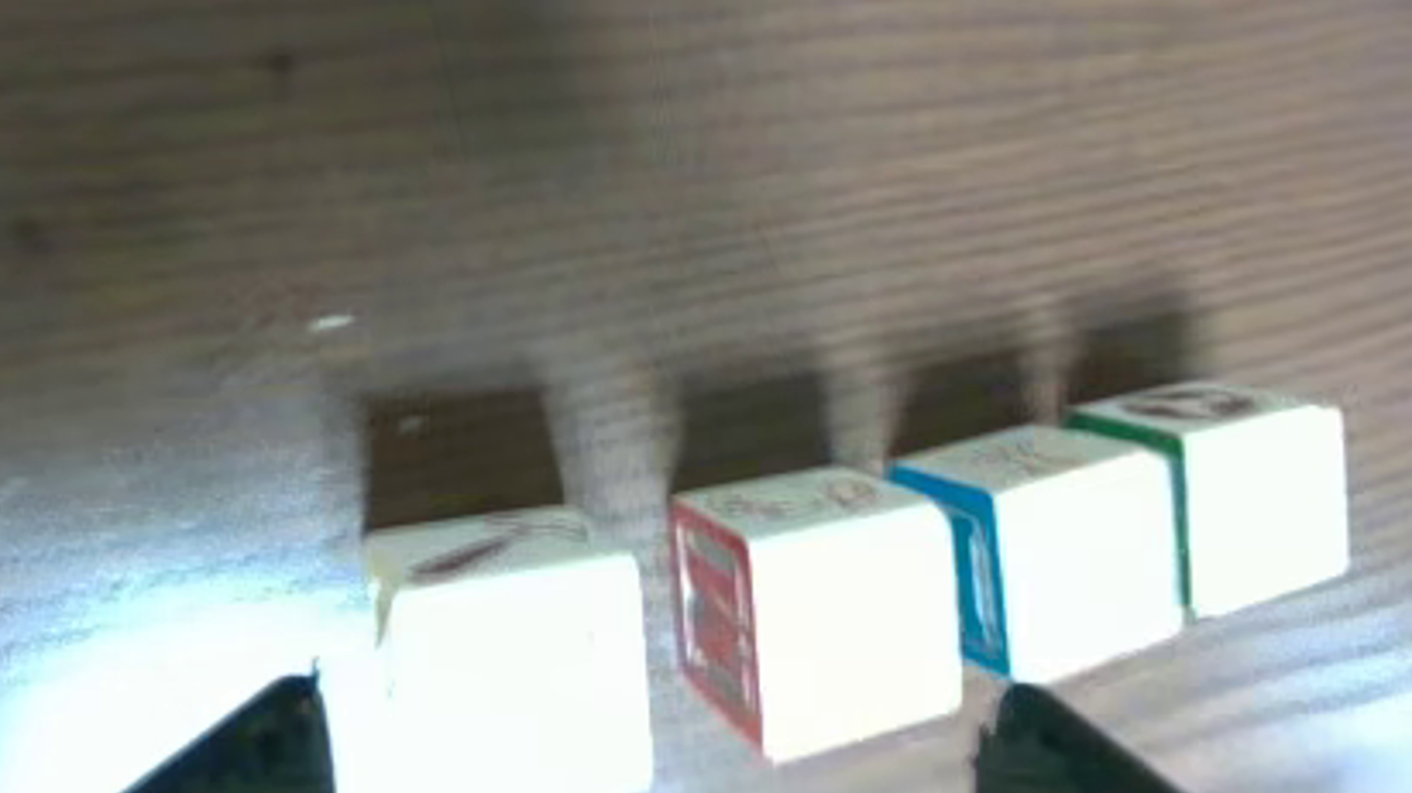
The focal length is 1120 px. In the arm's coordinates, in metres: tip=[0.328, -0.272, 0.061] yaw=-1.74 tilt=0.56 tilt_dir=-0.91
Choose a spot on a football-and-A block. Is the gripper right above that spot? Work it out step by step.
Football-and-A block: at (506, 595)
Where the gripper would land: (520, 615)
Gap right in the image ~ -0.001 m
Gap up in the image ~ 0.003 m
Image right, in the arm's axes = (cos(yaw), sin(yaw)) = (cos(-1.74), sin(-1.74)) = (-0.168, -0.986)
Image up, in the arm's axes = (-sin(yaw), cos(yaw)) = (0.986, -0.168)
Move = gap right * image right + gap up * image up = -0.001 * (-0.168, -0.986) + 0.003 * (0.986, -0.168) = (0.003, 0.000) m
Target = tip + move = (0.328, -0.272) + (0.003, 0.000) = (0.331, -0.272) m
Length of the move = sqrt(0.003**2 + 0.000**2) = 0.003 m
Lined up (within 0.02 m)? 0.003 < 0.02, so yes
